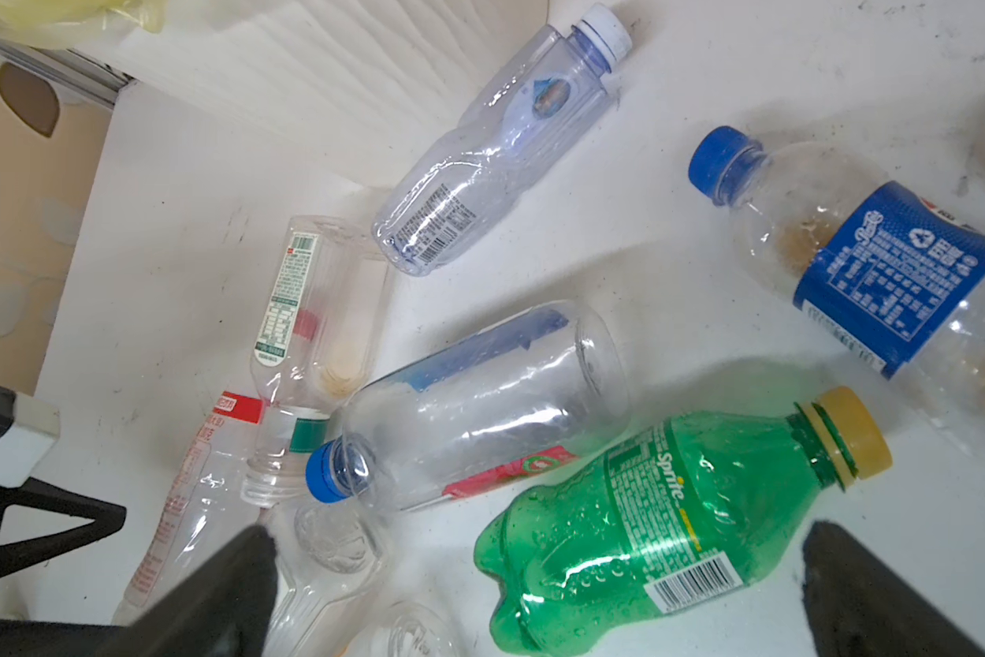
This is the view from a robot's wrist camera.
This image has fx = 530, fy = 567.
<question>If the gripper drifted off the green bottle near (x=667, y=528) and ended up over the blue-labelled bottle near (x=982, y=327), which way did it drift, left or right?
Options: left | right</question>
<answer>right</answer>
<question>If the picture were rotated 90 degrees clockwise, would the green bottle near (x=667, y=528) appear below or above the blue-labelled bottle near (x=982, y=327)?
Options: above | below</question>
<answer>above</answer>
<question>In pixel coordinates with the origin at the top-left and y increasing downward, which has the larger y value: the green bottle near (x=667, y=528) or the blue-labelled bottle near (x=982, y=327)?
Options: the green bottle | the blue-labelled bottle</question>
<answer>the green bottle</answer>
